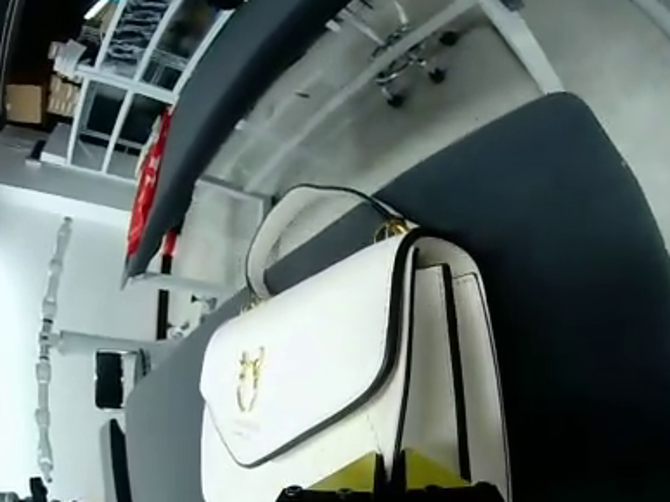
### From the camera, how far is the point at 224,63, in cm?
83.4 cm

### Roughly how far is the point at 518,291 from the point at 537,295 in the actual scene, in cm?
0.9 cm

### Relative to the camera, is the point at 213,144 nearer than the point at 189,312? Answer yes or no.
yes

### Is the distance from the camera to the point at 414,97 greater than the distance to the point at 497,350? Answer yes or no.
yes

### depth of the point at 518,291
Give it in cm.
14.3 cm

